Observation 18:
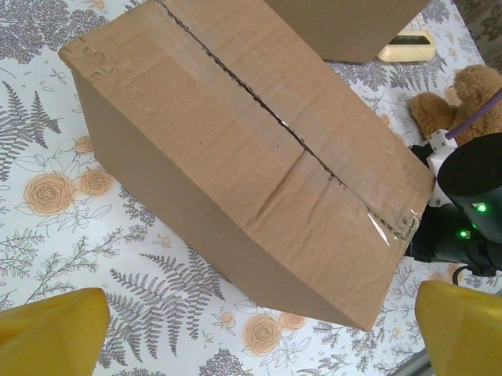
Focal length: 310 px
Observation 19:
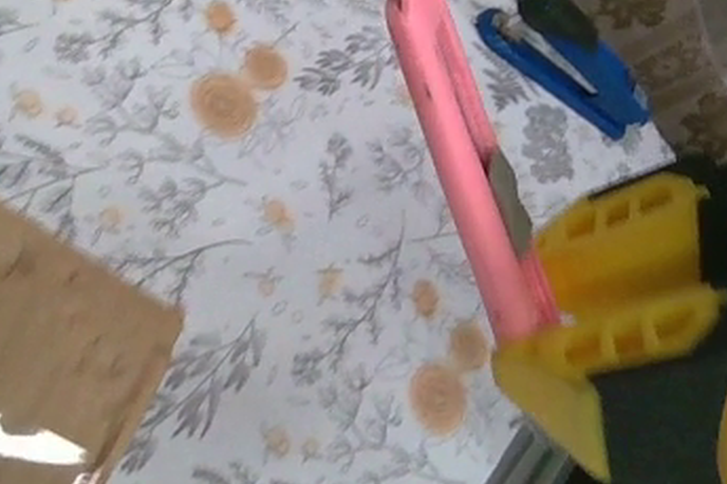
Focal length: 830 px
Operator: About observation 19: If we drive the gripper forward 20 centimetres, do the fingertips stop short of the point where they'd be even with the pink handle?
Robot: no
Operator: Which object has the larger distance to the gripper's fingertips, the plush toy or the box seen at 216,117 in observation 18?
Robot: the plush toy
